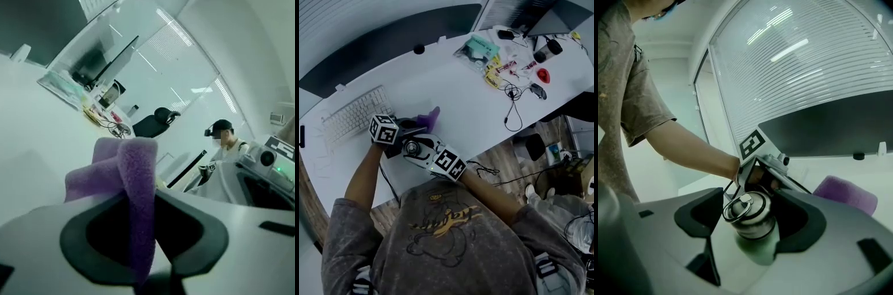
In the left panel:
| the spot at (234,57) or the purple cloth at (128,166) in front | the purple cloth at (128,166) |
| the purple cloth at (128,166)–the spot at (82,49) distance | 71.5 cm |
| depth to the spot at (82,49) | 49.2 cm |
